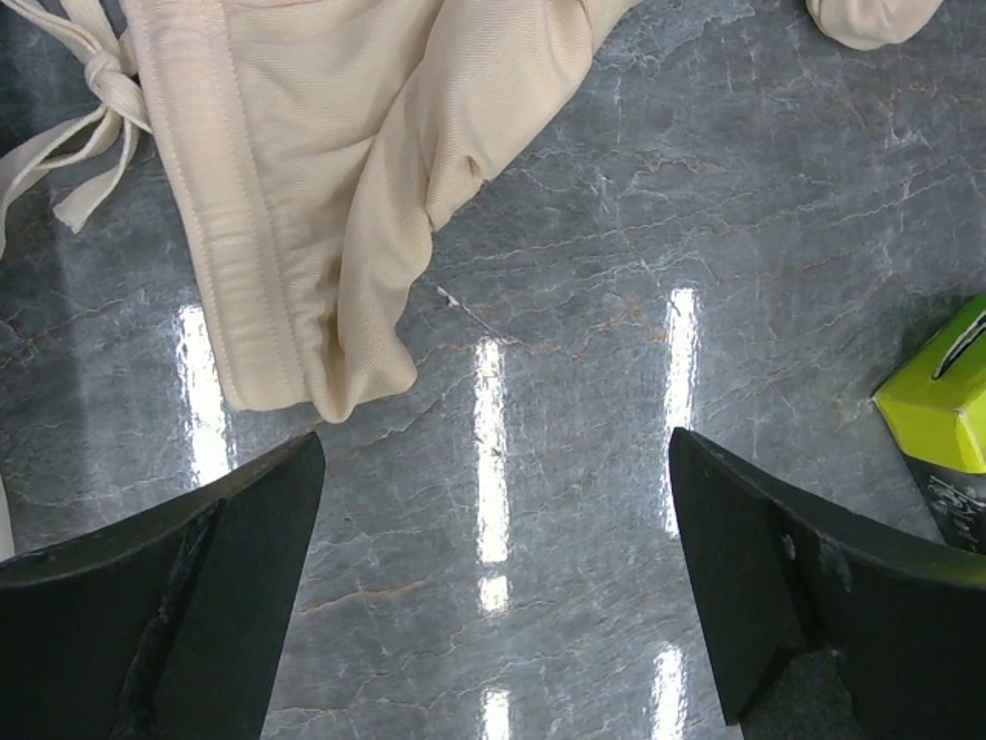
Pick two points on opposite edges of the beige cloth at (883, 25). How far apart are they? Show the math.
Actual size ≈ 5.4 cm
Endpoints: (818, 25), (925, 25)
Apparent size = 925 - 818 = 107 px
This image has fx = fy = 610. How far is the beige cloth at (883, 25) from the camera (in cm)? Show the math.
Distance from the camera = focal length · actual size / apparent size = 610 · 5.4 / 107 = 30.8 cm
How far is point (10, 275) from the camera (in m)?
0.22
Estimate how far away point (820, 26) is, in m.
0.30
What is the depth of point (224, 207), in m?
0.22
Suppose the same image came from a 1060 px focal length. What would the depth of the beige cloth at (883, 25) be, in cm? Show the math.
Distance from the camera = focal length · actual size / apparent size = 1060 · 5.4 / 107 = 53.5 cm
